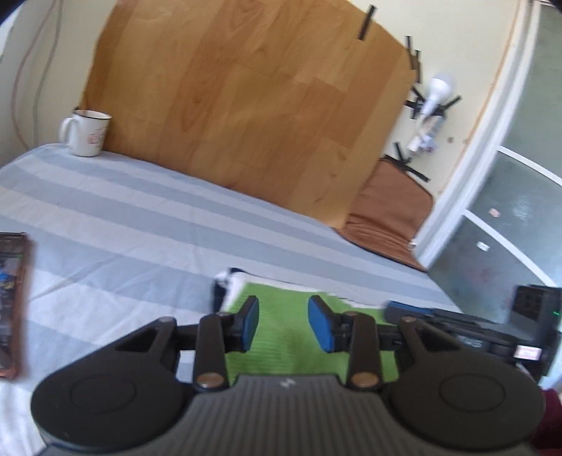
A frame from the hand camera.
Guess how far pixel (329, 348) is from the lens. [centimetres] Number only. 10.4
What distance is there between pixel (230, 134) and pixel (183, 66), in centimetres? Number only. 19.0
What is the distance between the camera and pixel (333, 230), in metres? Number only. 0.687
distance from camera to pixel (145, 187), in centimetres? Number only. 40.8
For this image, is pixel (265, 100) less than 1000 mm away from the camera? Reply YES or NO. YES
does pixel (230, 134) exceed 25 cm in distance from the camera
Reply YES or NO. YES
